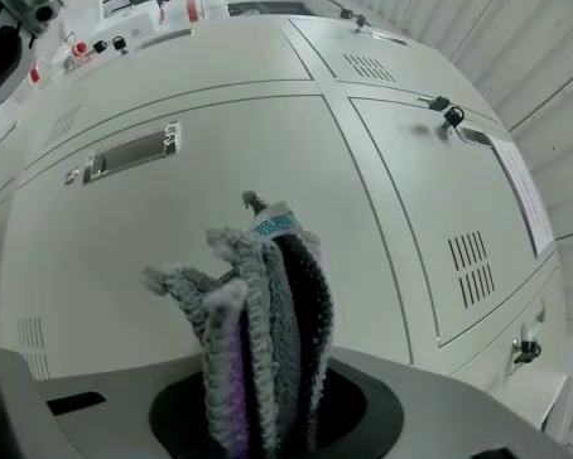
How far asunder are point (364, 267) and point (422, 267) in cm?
5.5

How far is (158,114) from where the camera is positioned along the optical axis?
16.1cm

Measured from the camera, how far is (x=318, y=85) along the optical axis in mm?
193

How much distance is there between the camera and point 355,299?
4.84 inches

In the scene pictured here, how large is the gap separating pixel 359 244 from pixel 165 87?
267mm

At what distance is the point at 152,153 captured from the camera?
5.69 inches

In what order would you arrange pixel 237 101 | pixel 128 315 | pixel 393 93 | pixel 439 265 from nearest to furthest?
pixel 128 315 < pixel 439 265 < pixel 237 101 < pixel 393 93

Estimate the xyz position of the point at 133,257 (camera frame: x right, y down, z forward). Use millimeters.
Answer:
(-113, 19, 115)

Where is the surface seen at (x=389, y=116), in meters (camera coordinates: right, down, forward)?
(0.117, -0.130, 0.190)

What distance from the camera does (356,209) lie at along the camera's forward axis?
0.145m

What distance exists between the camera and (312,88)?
18.9 centimetres

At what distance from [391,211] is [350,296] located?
8.0 cm

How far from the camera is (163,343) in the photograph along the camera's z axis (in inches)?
3.92

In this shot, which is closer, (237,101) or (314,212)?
(314,212)

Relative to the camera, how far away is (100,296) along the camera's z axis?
10.2 centimetres

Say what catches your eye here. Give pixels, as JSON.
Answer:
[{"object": "cloth", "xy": [264, 308]}]

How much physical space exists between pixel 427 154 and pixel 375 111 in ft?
0.240

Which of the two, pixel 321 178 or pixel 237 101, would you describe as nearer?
pixel 321 178
